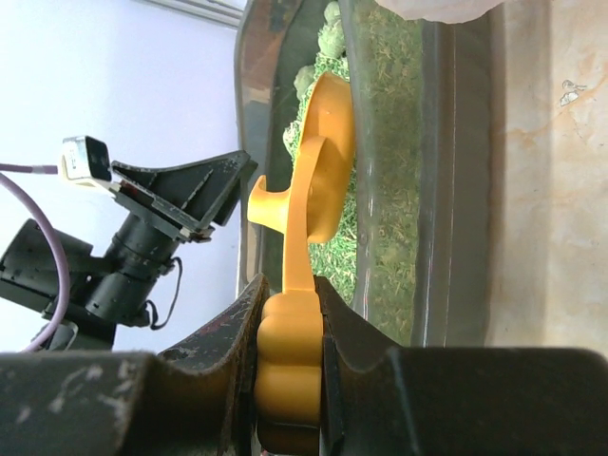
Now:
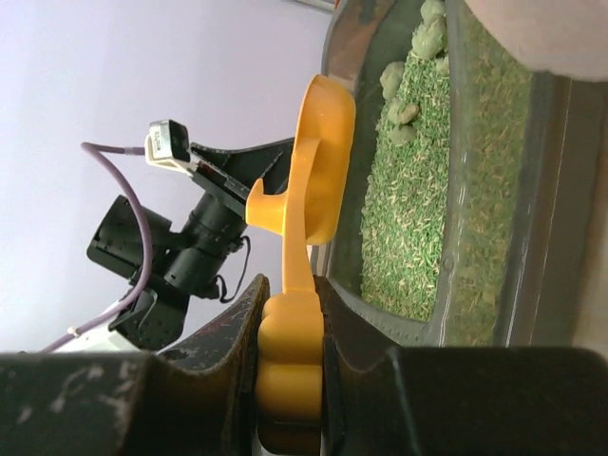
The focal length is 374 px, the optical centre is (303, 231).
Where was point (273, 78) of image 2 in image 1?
[192, 94]
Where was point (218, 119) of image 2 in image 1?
[137, 137]
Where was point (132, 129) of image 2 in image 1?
[38, 152]
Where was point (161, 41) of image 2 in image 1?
[65, 58]
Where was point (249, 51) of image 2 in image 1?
[164, 68]
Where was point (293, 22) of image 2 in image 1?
[208, 38]
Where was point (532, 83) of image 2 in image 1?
[422, 59]
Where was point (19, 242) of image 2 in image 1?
out of view
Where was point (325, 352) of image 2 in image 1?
on the gripper
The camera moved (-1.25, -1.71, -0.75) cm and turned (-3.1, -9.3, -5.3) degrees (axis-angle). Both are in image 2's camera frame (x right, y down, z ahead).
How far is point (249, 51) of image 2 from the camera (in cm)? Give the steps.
Same point in image 1: (164, 68)
Lens distortion: small
Without the rotation = (164, 68) rotated by (3.1, 9.3, 5.3) degrees = (243, 42)
Shift in y = 42 − 51 = -9 px, too small to triangulate
Depth by eye ≈ 80.4 cm
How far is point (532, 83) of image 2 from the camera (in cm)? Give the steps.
Same point in image 1: (422, 59)
Lens distortion: small
Without the rotation = (422, 59) rotated by (3.1, 9.3, 5.3) degrees = (516, 36)
Shift in y = 36 − 83 = -47 px
Pixels from centre = 36 − 231 = -195 px
Depth = (focal length × move down − pixels from centre × move ahead) / shift = (374 × (-1.71) − (-195) × (-0.75)) / (-47) = (-639.54 − 146.25) / (-47) = -785.79 / (-47) = 16.7 cm
